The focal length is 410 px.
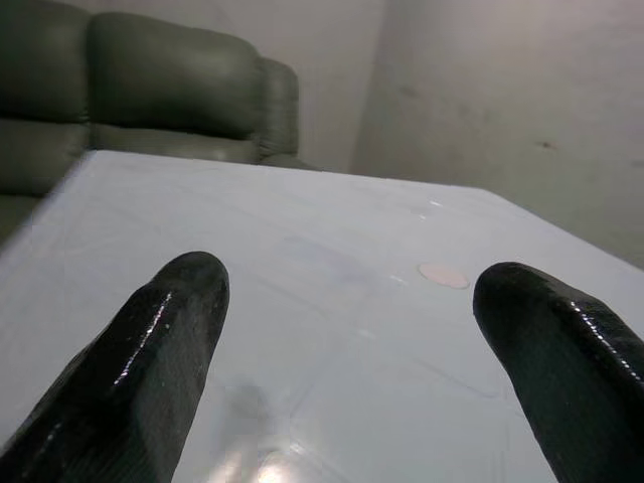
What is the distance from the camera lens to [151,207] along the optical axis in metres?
0.453

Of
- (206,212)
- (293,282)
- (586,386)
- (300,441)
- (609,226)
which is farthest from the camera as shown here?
(609,226)

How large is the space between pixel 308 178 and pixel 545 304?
0.714 m

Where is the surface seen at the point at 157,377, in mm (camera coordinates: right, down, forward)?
(-27, 21, 63)

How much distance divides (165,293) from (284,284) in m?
0.279

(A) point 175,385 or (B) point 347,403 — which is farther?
(B) point 347,403

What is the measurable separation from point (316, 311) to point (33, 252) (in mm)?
233

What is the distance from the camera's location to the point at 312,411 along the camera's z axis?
22.7cm

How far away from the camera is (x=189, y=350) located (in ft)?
0.251

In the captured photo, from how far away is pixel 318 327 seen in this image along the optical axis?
0.993 feet

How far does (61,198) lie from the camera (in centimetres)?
43.2

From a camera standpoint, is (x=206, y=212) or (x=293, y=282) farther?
(x=206, y=212)

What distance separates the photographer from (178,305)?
7.3cm

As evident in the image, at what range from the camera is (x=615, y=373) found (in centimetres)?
6.1

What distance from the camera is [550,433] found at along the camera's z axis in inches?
2.99

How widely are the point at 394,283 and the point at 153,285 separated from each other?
0.333 metres

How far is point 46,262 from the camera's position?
0.314 meters

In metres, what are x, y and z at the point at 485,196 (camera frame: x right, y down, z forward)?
(0.314, -0.092, 0.822)

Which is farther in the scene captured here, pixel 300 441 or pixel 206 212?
pixel 206 212

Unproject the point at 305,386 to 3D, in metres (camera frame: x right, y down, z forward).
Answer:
(-0.015, 0.086, 0.243)

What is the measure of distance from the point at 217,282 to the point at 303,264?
30.3cm

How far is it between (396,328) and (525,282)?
0.242 meters

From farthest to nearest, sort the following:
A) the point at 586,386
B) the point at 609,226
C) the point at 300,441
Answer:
the point at 609,226, the point at 300,441, the point at 586,386
